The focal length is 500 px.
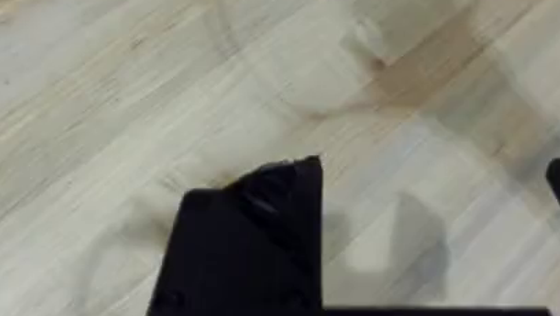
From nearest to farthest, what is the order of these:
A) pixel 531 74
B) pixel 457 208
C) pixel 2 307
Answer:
pixel 2 307, pixel 457 208, pixel 531 74

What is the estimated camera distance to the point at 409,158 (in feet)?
1.391

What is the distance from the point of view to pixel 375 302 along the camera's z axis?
398 mm

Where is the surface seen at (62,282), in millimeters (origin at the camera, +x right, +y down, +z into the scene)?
(-156, 89, 382)

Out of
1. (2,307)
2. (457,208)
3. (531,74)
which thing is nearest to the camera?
(2,307)

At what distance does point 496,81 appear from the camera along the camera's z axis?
0.446m

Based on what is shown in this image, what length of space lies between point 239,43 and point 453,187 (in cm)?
22.3

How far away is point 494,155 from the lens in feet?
1.416

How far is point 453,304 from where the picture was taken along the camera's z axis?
0.403 metres

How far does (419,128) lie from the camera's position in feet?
1.412

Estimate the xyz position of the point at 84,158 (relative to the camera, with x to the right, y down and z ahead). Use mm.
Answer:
(-150, 0, 401)

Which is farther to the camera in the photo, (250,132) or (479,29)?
(479,29)

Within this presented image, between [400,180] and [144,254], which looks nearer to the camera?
[144,254]

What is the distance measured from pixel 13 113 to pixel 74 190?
7.8 cm

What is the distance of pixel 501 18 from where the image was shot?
460 mm

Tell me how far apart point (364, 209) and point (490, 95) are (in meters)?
0.162

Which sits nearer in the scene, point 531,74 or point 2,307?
point 2,307

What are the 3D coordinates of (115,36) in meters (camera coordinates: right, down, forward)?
(-0.135, -0.101, 0.422)

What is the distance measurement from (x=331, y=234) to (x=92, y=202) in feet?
0.609

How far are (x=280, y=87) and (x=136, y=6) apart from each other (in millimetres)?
139

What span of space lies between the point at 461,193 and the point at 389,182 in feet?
0.215

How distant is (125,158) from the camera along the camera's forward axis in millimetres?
403

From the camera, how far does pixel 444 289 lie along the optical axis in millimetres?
405
